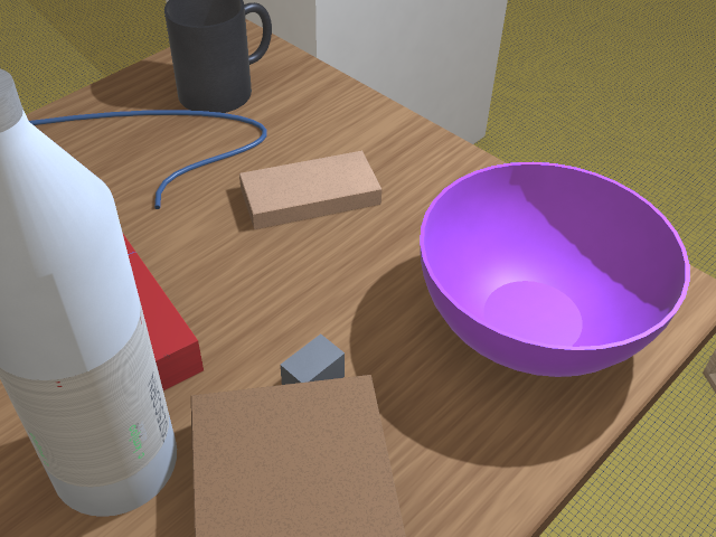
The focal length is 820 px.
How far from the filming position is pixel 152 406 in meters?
0.509

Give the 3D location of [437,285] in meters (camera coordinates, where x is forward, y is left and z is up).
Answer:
(0.583, -0.057, -0.012)

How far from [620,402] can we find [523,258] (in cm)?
14.9

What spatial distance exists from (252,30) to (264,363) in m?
0.499

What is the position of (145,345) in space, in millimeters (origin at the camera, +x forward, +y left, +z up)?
(483, 126, -46)

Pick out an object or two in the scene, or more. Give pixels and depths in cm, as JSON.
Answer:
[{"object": "mug", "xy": [213, 52], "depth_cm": 81.0}, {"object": "bottle", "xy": [53, 300], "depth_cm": 39.5}, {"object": "bowl", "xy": [552, 267], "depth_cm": 70.5}]

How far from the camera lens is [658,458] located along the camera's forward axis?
1.615m

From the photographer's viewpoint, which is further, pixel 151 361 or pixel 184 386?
pixel 184 386

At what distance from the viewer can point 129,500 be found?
1.775 ft

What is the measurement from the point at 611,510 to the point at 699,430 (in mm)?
279

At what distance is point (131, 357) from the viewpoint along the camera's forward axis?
0.464m

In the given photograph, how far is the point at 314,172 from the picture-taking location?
0.769m

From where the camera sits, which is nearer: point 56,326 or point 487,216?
point 56,326

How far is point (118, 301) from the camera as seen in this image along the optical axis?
0.432 meters

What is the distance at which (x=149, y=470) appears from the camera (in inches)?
21.09

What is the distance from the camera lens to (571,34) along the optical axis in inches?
106.52

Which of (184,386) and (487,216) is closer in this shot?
(184,386)

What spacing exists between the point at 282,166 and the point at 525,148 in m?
1.617
